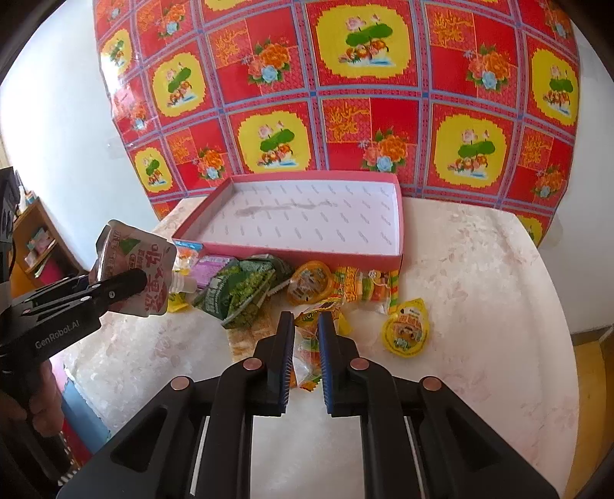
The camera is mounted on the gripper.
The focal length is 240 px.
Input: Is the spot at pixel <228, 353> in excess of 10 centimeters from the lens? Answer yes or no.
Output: yes
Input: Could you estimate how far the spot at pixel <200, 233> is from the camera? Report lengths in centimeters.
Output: 32.6
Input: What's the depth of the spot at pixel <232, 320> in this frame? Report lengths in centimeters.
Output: 16.7
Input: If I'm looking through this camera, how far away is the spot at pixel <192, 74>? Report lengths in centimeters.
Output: 25.5
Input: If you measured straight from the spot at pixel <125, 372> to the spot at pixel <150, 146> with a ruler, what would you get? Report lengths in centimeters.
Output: 41.9
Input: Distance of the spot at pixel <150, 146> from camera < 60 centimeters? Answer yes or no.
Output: yes
